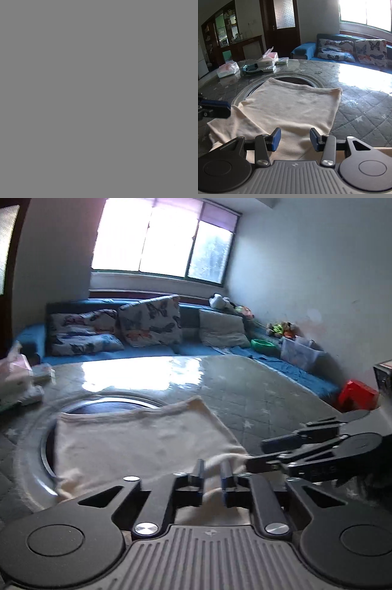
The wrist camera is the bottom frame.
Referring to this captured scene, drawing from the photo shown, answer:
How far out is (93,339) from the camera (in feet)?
5.337

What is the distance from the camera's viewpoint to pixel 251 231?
2.653 meters

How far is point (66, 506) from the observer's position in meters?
0.063

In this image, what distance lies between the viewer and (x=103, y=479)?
0.849 feet

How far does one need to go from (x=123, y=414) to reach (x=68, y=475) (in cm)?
16.8

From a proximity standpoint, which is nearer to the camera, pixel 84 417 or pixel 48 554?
pixel 48 554

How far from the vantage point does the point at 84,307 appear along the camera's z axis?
5.692 feet

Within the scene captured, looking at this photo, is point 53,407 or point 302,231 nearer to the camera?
point 53,407

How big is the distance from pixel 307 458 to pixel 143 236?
318.3cm

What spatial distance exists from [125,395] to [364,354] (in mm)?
2189

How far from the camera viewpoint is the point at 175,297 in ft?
6.949

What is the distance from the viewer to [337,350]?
1953mm

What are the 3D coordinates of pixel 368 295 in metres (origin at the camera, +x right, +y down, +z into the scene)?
(1.642, -1.010, 1.539)

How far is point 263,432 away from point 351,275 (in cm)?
229.6

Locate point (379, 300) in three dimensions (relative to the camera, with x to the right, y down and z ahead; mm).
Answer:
(1707, -943, 1453)

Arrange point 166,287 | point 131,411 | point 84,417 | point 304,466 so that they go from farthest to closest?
point 166,287 > point 131,411 > point 84,417 > point 304,466

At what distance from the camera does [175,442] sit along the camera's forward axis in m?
0.353

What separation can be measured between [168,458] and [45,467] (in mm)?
187

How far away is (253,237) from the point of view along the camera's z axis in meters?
2.645

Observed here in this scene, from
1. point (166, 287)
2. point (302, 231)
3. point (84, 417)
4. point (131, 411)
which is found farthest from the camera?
point (166, 287)

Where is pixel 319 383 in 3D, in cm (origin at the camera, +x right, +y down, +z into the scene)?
(110.4, -10.6, 180.8)

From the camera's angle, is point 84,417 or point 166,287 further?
point 166,287

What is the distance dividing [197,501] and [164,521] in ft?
0.131
